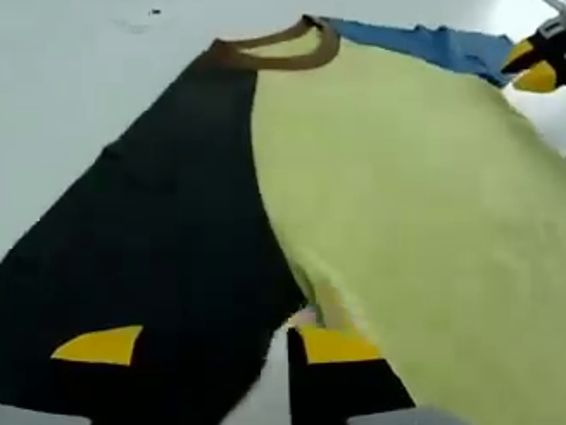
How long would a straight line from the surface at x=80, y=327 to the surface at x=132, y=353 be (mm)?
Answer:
71 mm
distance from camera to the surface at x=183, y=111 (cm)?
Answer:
22.7 cm
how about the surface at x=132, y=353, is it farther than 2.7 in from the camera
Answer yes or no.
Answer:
yes
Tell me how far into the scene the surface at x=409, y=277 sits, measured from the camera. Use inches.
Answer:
7.7 in
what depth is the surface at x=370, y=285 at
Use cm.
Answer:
18.7 cm
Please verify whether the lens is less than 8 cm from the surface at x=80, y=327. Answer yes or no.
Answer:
no
